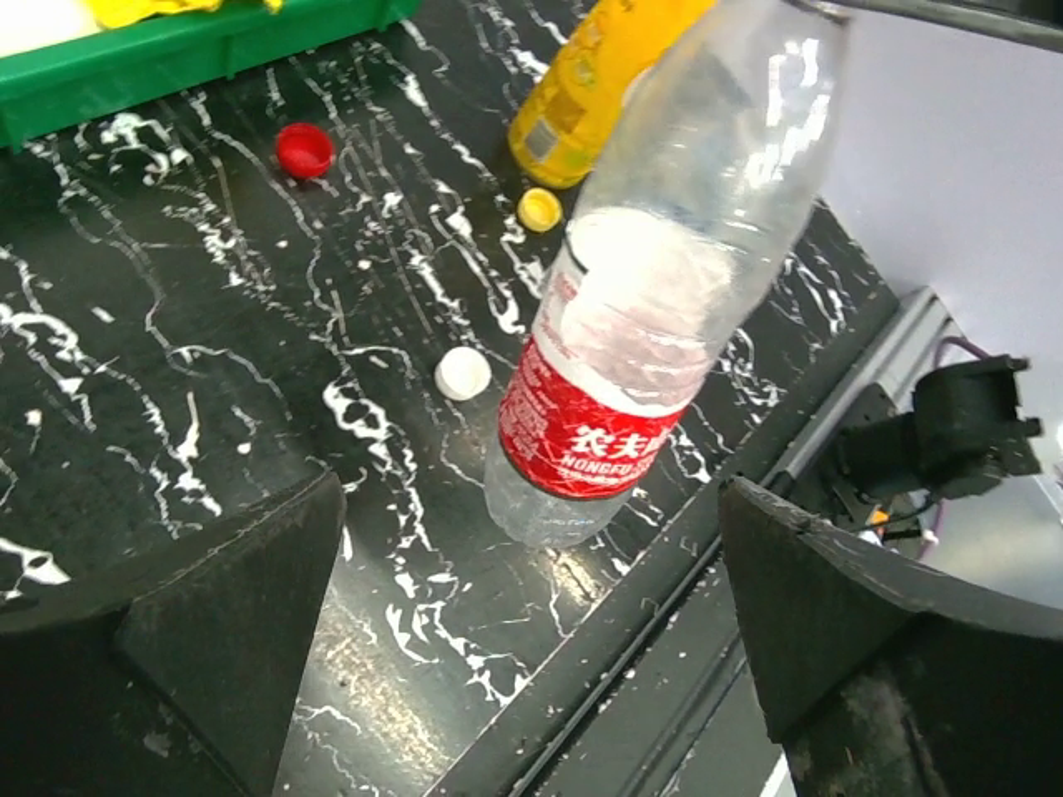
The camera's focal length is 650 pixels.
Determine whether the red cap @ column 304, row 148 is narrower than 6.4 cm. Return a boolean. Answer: True
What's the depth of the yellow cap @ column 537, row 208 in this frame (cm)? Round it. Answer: 48
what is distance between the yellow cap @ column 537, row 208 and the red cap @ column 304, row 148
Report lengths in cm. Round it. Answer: 17
